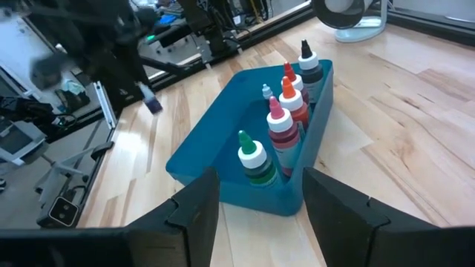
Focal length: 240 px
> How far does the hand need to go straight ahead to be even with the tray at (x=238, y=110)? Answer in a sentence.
The gripper's remaining advance to be level with the tray at (x=238, y=110) is 364 millimetres.
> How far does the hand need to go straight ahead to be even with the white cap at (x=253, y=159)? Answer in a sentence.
The gripper's remaining advance to be level with the white cap at (x=253, y=159) is 124 millimetres.
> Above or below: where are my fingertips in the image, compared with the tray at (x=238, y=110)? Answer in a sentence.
In the image, the fingertips are below the tray at (x=238, y=110).
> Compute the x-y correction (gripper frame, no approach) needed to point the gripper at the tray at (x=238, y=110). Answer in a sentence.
The alignment correction needed for the tray at (x=238, y=110) in the gripper's frame is 12 millimetres left and 66 millimetres down.
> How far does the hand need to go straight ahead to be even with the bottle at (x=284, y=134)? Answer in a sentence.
The gripper's remaining advance to be level with the bottle at (x=284, y=134) is 161 millimetres.
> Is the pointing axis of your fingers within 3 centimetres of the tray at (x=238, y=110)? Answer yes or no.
No.
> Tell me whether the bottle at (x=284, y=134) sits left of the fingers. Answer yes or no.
No.
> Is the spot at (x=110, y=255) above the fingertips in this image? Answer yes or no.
No.
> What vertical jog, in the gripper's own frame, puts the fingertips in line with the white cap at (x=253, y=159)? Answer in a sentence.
The up/down move of the end effector in its own frame that lines it up with the white cap at (x=253, y=159) is 53 millimetres down.
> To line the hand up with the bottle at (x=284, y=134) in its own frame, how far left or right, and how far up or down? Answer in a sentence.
To center the bottle at (x=284, y=134) on the tool axis, the gripper moves 41 millimetres right and 40 millimetres down.
